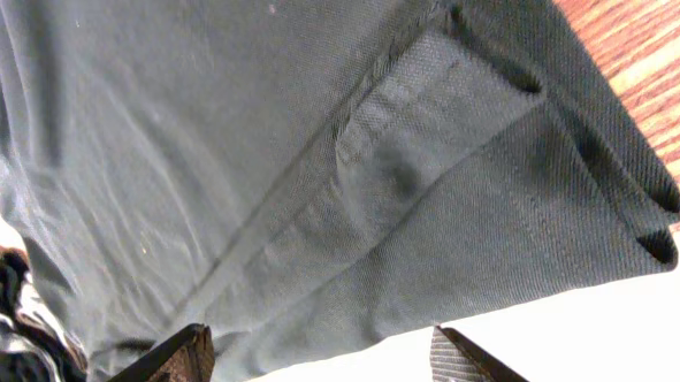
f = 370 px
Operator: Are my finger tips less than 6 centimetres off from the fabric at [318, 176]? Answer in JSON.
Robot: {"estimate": false}
